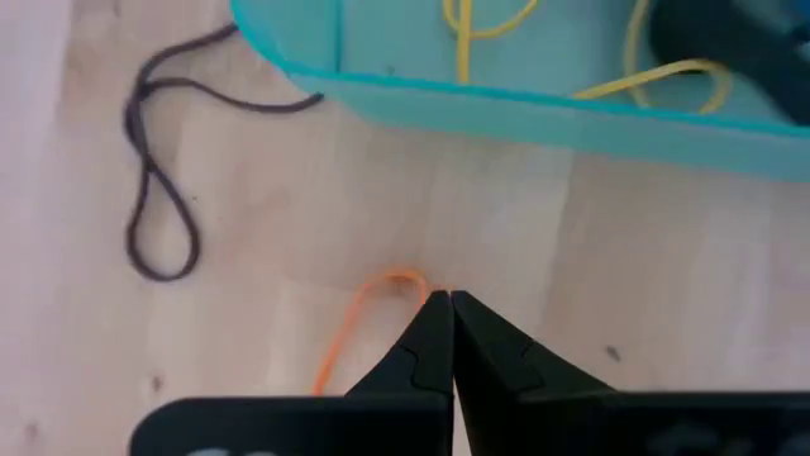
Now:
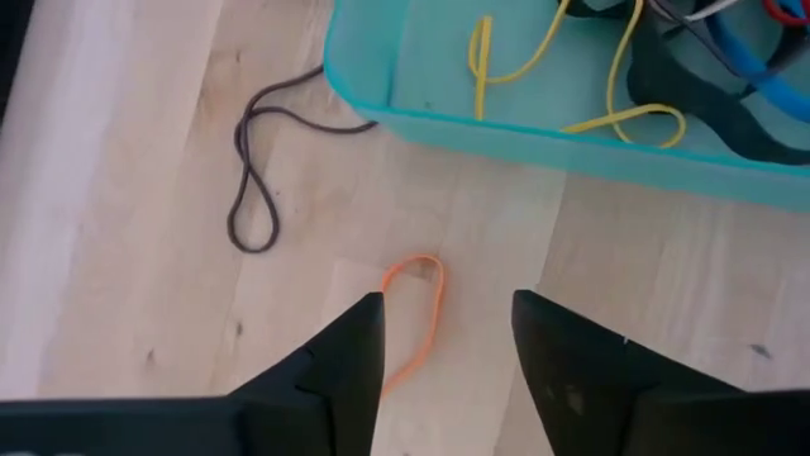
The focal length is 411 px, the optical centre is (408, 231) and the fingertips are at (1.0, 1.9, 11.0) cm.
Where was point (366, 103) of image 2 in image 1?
[307, 68]
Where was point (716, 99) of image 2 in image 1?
[768, 48]
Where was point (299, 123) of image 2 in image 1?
[216, 99]
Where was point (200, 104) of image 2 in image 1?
[68, 77]
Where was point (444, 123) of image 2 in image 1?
[416, 92]
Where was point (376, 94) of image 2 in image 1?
[320, 56]
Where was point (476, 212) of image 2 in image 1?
[461, 208]
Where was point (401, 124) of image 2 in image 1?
[358, 96]
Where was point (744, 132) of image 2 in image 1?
[802, 91]
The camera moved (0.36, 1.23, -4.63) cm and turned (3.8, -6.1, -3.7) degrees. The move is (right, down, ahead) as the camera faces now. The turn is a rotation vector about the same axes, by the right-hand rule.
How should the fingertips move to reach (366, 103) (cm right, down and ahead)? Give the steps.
In image 1: (307, 68)
Lens distortion: small
With the camera's turn undone = (307, 68) rotated by (-3.8, 6.1, 3.7) degrees = (364, 97)
Parallax in y = 97 - 103 = -6 px, too small to triangulate
Depth by eye ≈ 13.0 cm
Right of the camera = (x - centre x) * depth / focal length = (366 - 408) * 13.0 / 411 = -1.3 cm
Down from the camera = (y - centre y) * depth / focal length = (103 - 231) * 13.0 / 411 = -4.0 cm
From the fingertips = (right, down, depth) - fingertips = (-1.3, -4.0, 13.0) - (1.0, 1.9, 11.0) = (-2.3, -5.9, 2.0) cm
Would the fingertips close on that exact spot? no
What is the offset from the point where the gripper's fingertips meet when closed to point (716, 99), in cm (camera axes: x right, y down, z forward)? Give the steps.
In image 1: (768, 48)
Lens distortion: small
With the camera's turn undone = (768, 48) rotated by (-3.8, 6.1, 3.7) degrees = (854, 89)
Parallax in x = 854 - 716 = 138 px
Pixels from centre = 854 - 408 = 446 px
Depth = (focal length * move right - pixels from centre * move ahead) / parallax = (411 * 0.36 - 446 * (-4.63)) / 138 = (147.96 - (-2064.98)) / 138 = 2212.94 / 138 = 16.0 cm
Right of the camera ≈ 12.2 cm
Down from the camera ≈ -5.2 cm
From the fingertips = (right, down, depth) - fingertips = (12.2, -5.2, 16.0) - (1.0, 1.9, 11.0) = (11.2, -7.1, 5.0) cm
Would the fingertips close on that exact spot? no
